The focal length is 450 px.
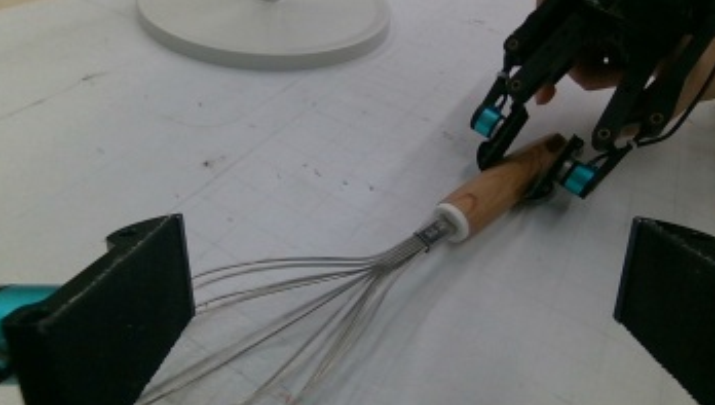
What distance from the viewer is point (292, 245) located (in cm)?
20.6

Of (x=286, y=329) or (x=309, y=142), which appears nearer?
(x=286, y=329)

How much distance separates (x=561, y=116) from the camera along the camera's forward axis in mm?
320

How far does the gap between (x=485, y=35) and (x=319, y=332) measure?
33.3 cm

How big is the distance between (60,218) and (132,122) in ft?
0.256

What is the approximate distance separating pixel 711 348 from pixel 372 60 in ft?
1.017

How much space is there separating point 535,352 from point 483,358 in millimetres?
23

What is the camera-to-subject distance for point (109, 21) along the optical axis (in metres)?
0.343

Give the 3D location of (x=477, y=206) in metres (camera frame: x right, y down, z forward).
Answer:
(0.057, 0.002, 0.210)

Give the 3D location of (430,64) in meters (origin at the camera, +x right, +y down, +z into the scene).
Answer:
(0.057, -0.108, 0.351)

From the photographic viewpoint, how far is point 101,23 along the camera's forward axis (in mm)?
340

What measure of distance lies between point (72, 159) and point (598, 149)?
0.871 ft

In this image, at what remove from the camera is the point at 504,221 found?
23.4 cm

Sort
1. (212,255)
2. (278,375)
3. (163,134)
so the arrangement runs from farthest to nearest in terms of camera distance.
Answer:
1. (163,134)
2. (212,255)
3. (278,375)

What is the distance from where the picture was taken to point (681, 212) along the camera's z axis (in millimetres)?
257

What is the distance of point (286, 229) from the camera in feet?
0.697

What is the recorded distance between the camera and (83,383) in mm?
61

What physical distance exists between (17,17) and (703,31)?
432 millimetres

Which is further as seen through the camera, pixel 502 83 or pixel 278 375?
pixel 502 83

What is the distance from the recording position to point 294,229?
0.699 ft

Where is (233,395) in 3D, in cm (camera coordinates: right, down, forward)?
(-4.3, 6.7, 15.4)

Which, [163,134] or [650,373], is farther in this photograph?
[163,134]

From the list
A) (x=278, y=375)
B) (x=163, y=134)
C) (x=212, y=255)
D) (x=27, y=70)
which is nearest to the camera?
(x=278, y=375)
